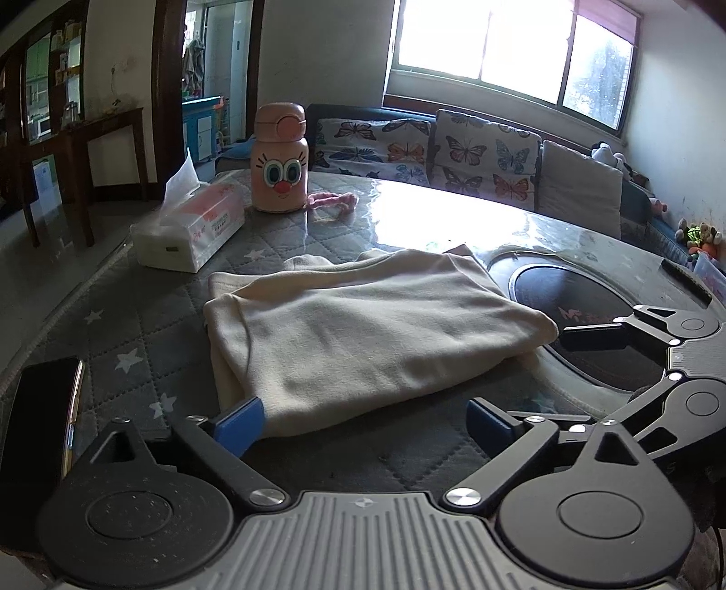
Camera-to-point at (217, 446) range?
7.9 centimeters
Camera-to-grey quilted table cover near (136, 327) range?
25.3 centimeters
Camera-to-pink cartoon bottle near (280, 159) range?
39.8 centimeters
Camera-to-tissue box near (191, 232) range?
29.4 centimeters
Camera-to-pink strap near (334, 202) range?
45.8 centimeters
Camera-to-cream garment near (363, 331) range?
24.3 centimeters
